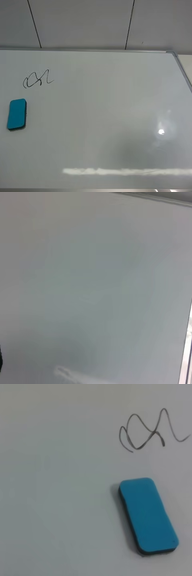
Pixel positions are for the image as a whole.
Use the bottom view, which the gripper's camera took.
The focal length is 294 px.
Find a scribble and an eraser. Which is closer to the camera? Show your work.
Scribble: pixel (150, 431), depth ≈ 42.4 cm
Eraser: pixel (148, 516), depth ≈ 34.2 cm
Depths: 34.2 < 42.4
Closer to the camera: eraser
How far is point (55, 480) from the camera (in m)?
0.381
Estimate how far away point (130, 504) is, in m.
0.351
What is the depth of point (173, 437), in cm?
41.9
